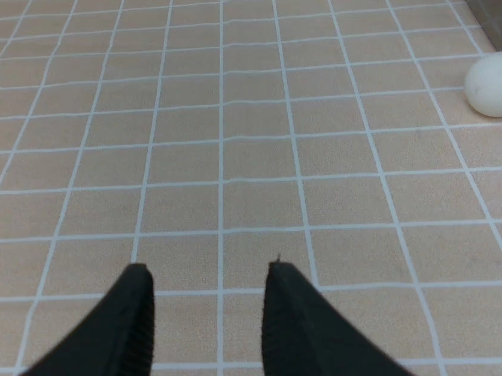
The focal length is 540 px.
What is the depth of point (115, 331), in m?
0.085
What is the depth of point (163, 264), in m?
0.290
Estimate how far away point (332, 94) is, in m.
0.383
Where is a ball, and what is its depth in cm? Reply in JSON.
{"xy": [498, 85], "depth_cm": 32.6}
